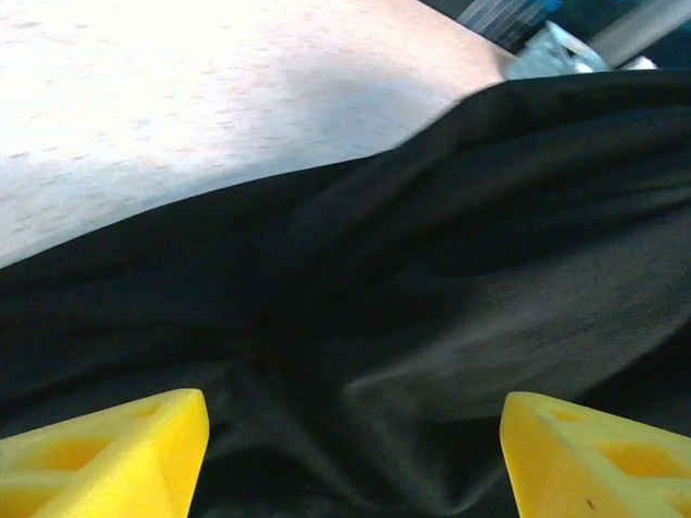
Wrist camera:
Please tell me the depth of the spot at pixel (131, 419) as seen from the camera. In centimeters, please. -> Estimated at 7.6 centimeters.
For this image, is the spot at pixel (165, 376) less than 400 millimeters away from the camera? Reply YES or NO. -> YES.
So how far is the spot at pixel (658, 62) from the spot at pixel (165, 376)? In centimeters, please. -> Approximately 82.7 centimeters.
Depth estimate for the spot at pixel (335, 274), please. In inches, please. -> Around 6.9 inches.
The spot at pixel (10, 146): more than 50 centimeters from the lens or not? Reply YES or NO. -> NO.
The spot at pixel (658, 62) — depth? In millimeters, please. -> 660 millimeters or so.
